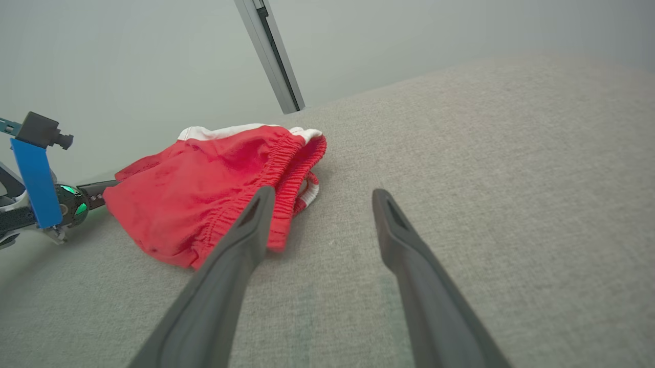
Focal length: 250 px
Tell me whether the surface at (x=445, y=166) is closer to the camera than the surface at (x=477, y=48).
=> yes
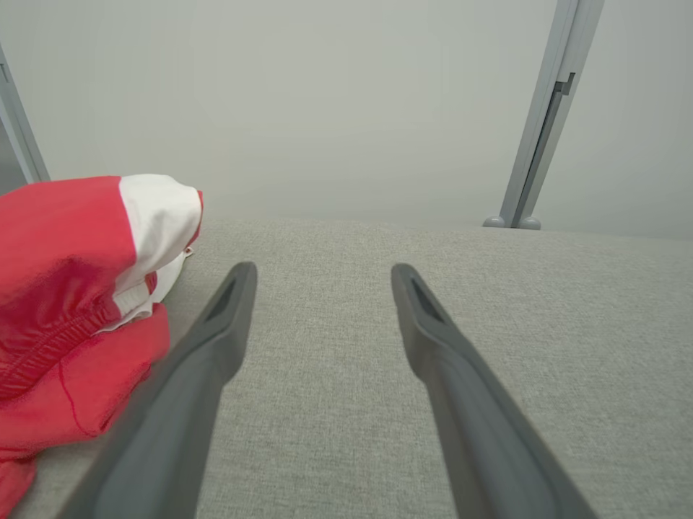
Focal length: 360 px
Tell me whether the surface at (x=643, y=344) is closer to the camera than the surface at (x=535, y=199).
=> yes
